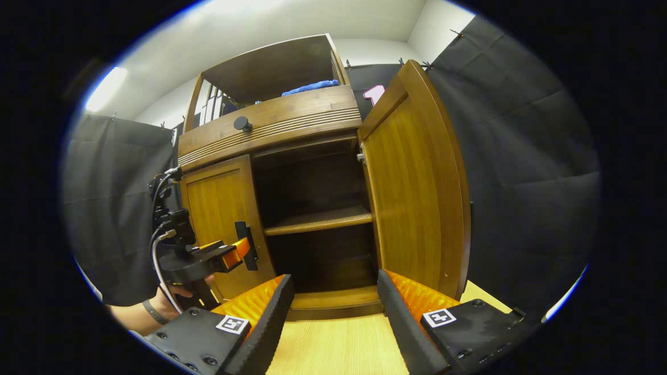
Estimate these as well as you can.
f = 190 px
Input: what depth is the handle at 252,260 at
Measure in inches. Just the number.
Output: 14.9
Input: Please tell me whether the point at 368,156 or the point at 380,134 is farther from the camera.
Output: point at 368,156
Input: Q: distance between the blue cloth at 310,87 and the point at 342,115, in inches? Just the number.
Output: 7.0
